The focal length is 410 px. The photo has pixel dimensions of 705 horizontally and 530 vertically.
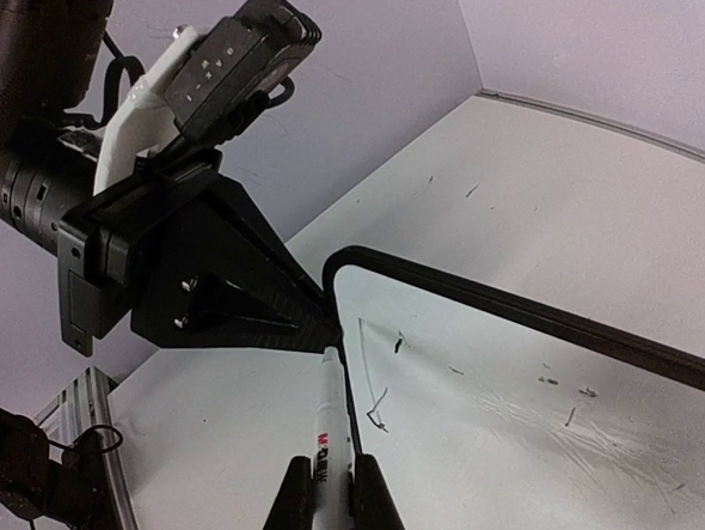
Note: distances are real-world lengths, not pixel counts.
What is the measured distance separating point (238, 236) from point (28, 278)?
1.379ft

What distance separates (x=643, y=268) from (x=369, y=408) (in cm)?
29.0

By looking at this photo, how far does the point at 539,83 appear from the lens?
543 millimetres

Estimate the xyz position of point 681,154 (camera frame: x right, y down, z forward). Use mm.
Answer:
(389, -128, 367)

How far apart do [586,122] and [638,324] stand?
1.085ft

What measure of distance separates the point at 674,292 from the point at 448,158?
0.331m

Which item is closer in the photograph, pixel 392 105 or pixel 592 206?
pixel 592 206

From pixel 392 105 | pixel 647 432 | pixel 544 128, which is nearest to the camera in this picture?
pixel 647 432

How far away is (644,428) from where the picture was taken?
0.314ft

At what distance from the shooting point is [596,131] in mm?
449

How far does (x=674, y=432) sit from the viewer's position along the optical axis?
0.295ft

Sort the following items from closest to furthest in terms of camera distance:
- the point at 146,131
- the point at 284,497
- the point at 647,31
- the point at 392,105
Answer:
the point at 284,497 → the point at 146,131 → the point at 647,31 → the point at 392,105

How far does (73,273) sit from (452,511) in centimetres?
27.3

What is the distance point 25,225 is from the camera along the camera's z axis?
14.5 cm

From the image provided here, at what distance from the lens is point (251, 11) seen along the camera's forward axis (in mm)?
108

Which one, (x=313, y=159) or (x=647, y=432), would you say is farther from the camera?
(x=313, y=159)

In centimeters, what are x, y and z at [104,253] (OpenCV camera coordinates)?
(-8.2, -0.4, 12.0)

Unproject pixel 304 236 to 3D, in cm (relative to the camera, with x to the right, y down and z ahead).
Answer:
(-6.3, -3.7, 53.4)

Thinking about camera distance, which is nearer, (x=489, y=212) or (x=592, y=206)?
(x=592, y=206)

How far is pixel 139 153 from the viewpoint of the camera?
0.474 feet

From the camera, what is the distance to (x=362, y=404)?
187 millimetres

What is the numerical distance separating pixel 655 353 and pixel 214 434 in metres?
0.389

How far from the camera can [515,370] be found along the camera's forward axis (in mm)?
114
